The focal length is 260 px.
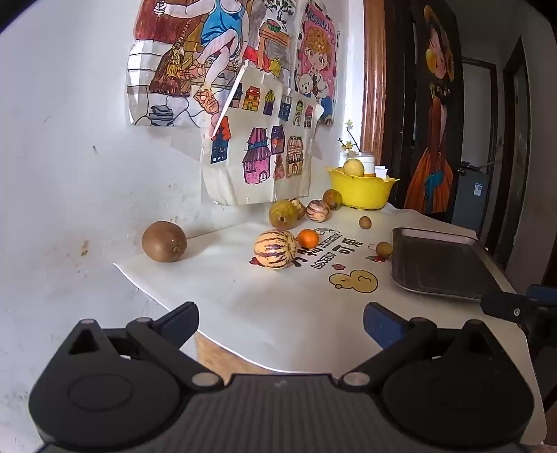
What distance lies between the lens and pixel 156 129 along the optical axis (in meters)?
0.296

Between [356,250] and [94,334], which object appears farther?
[356,250]

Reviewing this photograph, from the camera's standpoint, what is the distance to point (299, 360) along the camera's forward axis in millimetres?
182

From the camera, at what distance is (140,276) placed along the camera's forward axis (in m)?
0.269

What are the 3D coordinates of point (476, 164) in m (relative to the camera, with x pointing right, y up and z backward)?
(1.897, 0.750, -1.886)

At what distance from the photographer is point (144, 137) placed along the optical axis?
28.4cm

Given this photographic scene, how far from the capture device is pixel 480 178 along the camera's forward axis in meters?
1.560

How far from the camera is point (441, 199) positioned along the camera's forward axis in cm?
129.2

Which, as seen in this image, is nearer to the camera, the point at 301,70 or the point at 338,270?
the point at 338,270

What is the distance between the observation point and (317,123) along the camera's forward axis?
65.2cm

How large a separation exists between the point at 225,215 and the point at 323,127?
0.430 m

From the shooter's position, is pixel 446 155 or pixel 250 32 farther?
pixel 446 155

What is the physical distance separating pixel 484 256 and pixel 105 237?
61.5 centimetres

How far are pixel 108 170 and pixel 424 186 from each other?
4.202 feet

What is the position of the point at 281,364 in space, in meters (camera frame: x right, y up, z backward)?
(0.000, -0.090, -0.177)

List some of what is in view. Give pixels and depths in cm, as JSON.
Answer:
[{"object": "tray", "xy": [439, 265], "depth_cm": 36.5}]

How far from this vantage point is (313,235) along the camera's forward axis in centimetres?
39.9

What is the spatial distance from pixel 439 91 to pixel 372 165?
0.866 metres
